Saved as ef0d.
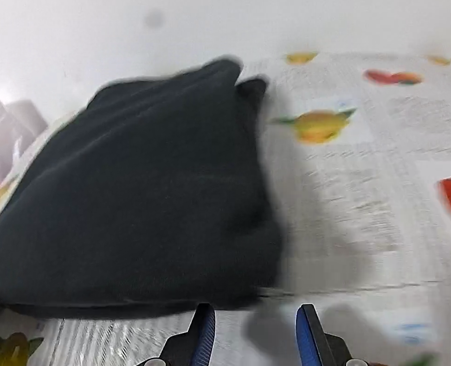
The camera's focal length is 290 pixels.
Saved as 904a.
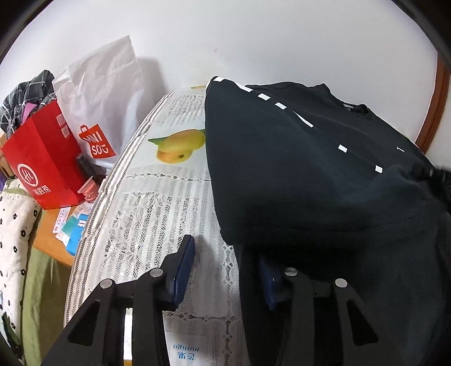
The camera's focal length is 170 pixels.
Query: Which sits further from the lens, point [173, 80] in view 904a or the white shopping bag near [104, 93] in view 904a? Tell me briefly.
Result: Looks like point [173, 80] in view 904a.
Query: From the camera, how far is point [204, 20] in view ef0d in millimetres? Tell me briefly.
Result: Somewhere near 441 mm.
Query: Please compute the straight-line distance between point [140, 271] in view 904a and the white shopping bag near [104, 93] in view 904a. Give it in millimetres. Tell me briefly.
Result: My estimate is 338 mm.
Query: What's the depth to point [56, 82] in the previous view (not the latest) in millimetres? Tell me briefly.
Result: Close to 540 mm.
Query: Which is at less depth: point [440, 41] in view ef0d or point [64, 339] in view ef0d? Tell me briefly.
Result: Should be point [64, 339] in view ef0d.
